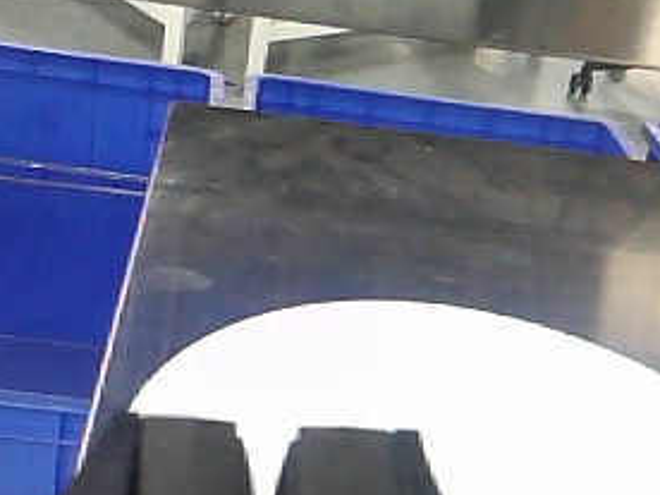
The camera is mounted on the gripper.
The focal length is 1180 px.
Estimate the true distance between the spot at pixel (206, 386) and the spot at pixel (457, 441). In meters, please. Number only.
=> 0.078
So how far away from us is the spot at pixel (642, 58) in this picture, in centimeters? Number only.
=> 55.8
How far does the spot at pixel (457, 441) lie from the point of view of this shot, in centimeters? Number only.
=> 35.8
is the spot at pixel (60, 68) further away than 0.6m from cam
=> yes
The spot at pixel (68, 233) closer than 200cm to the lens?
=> yes
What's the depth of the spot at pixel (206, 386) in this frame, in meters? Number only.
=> 0.337
